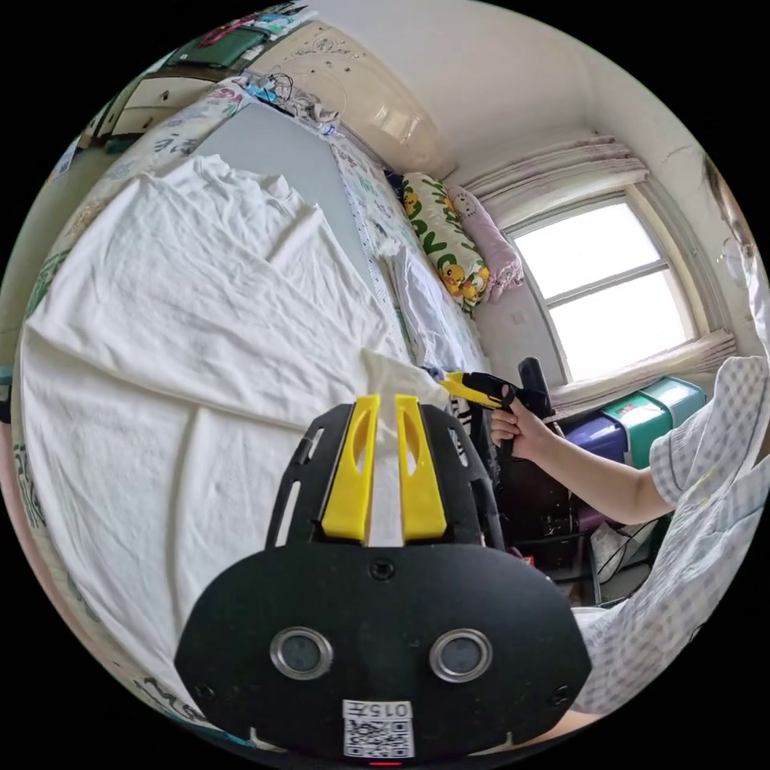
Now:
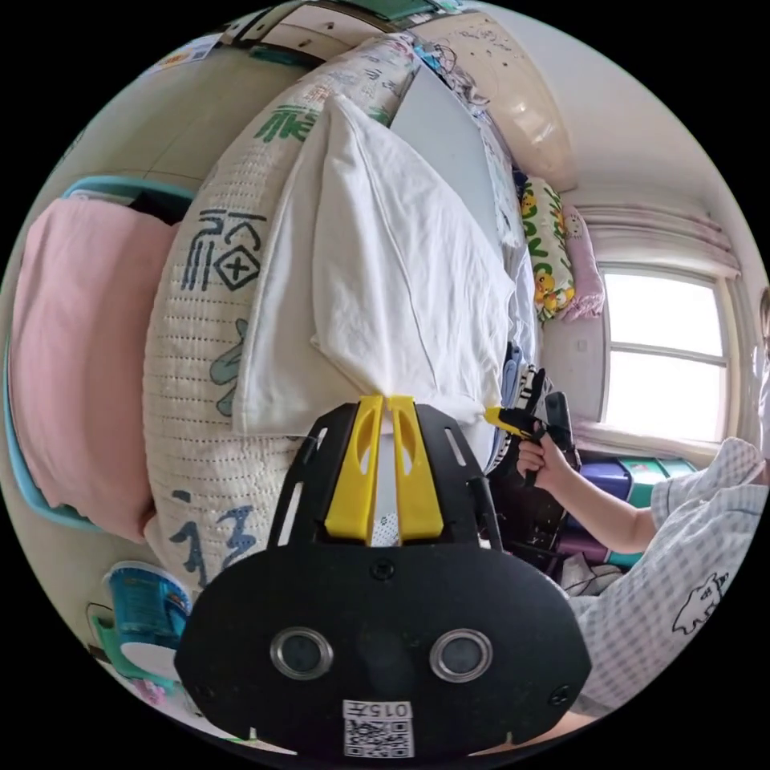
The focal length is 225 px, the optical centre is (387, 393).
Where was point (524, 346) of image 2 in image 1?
[445, 360]
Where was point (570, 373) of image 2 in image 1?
[517, 349]
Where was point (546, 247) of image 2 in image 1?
[442, 238]
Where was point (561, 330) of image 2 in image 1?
[491, 311]
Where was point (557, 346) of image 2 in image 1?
[493, 329]
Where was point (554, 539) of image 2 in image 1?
[571, 520]
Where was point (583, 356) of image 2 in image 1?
[524, 327]
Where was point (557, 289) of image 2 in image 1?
[469, 274]
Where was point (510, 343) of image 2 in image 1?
[421, 367]
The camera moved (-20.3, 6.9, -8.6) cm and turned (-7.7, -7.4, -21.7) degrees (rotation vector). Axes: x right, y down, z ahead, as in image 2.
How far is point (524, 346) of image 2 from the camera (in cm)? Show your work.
Same point in image 1: (445, 360)
Lens distortion: too large to triangulate
Estimated depth ≈ 77.0 cm
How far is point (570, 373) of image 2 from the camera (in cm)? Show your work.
Same point in image 1: (517, 349)
Lens distortion: too large to triangulate
Estimated depth ≈ 160.5 cm
